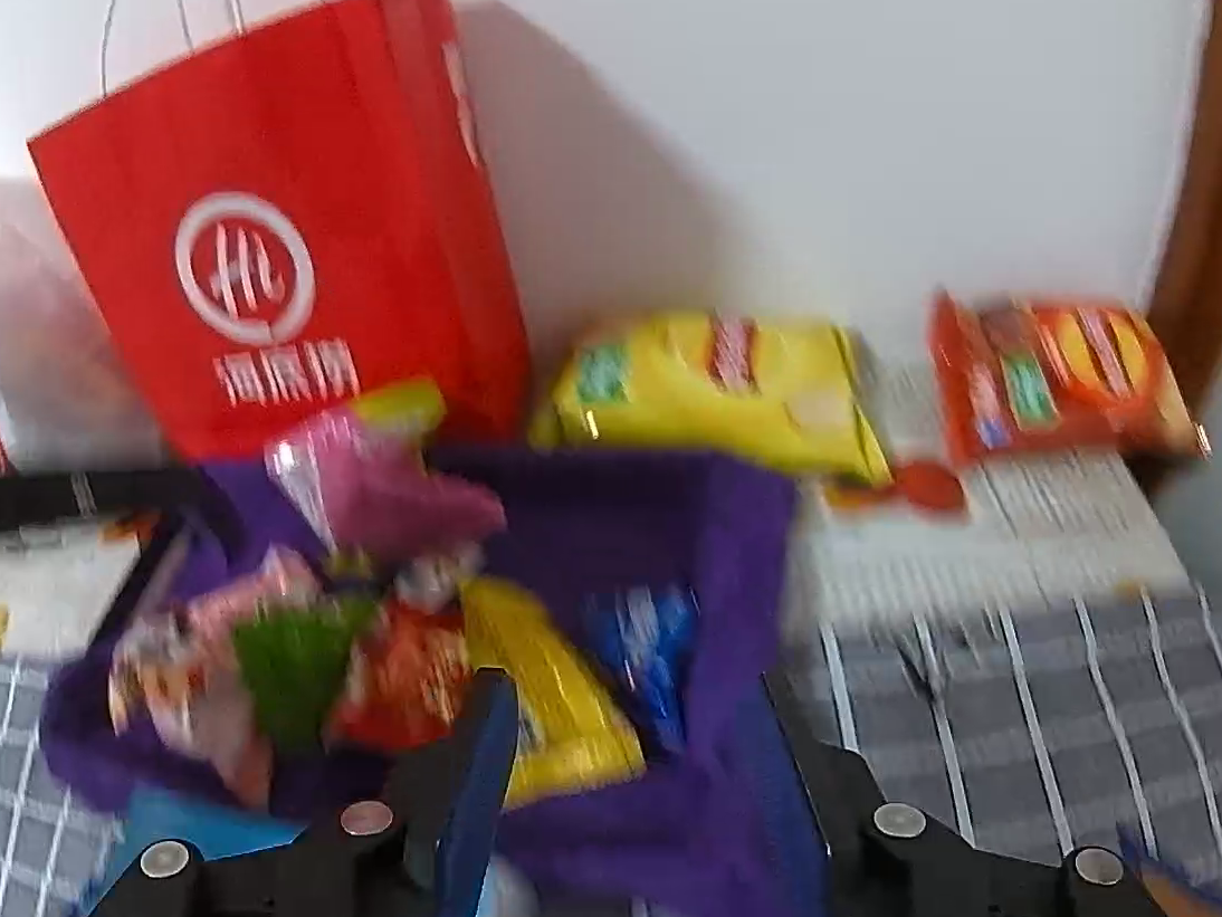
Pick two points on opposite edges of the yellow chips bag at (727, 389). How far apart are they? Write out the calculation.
Physical span ~ 17.0 cm
Edges: (559, 368), (864, 407)
Span in the image = sqrt((864 - 559)**2 + (407 - 368)**2) = 307 px
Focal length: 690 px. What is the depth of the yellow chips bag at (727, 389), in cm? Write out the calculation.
Depth = focal length * physical span / span in the image = 690 * 17.0 / 307 = 38.2 cm
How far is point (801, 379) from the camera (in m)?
0.37
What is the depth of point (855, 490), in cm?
35.7
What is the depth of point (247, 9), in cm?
26.6
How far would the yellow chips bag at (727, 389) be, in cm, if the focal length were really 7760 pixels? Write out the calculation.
Depth = focal length * physical span / span in the image = 7760 * 17.0 / 307 = 429.7 cm
